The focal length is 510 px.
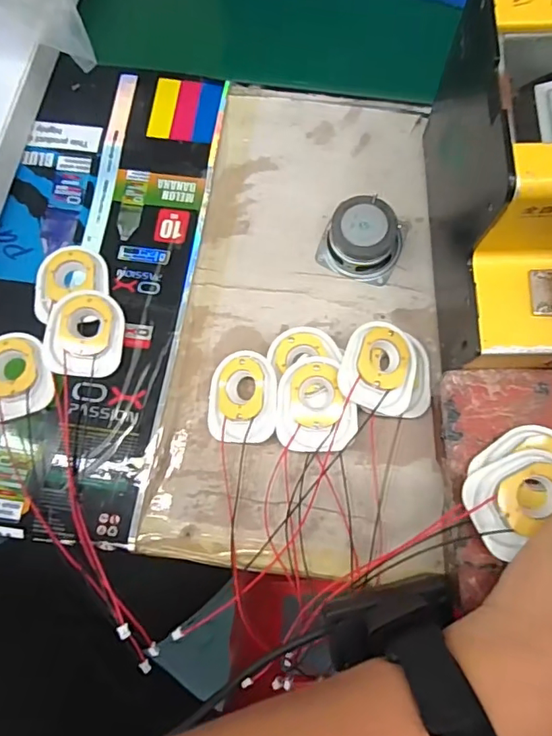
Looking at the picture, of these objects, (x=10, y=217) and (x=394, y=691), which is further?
(x=10, y=217)

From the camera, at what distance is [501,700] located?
0.208 meters

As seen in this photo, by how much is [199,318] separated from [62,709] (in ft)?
1.081

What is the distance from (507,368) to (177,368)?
0.694 feet

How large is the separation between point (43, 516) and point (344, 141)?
1.085ft

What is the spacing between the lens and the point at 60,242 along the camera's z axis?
379 mm

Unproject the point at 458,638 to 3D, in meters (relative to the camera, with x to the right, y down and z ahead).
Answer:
(0.085, 0.125, 0.235)

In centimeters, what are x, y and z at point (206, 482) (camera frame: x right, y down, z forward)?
(-4.4, 7.3, 33.3)

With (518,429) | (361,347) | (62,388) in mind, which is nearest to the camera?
(518,429)

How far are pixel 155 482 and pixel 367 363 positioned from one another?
0.506 feet

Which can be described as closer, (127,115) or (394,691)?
(394,691)

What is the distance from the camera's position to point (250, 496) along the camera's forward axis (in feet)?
1.072

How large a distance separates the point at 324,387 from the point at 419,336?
0.077 metres

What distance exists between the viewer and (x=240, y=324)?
0.355 meters

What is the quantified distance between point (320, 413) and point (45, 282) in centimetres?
21.4

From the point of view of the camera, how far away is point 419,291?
0.347 metres

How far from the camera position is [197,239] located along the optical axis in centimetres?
37.0

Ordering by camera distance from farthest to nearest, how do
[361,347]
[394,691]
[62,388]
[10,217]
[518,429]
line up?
1. [10,217]
2. [62,388]
3. [361,347]
4. [518,429]
5. [394,691]

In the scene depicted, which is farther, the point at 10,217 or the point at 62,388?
the point at 10,217

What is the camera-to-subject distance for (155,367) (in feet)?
1.153

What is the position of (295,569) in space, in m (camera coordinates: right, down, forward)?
(0.013, 0.122, 0.314)

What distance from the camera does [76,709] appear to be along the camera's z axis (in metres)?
0.431

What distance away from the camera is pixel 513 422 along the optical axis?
11.14 inches
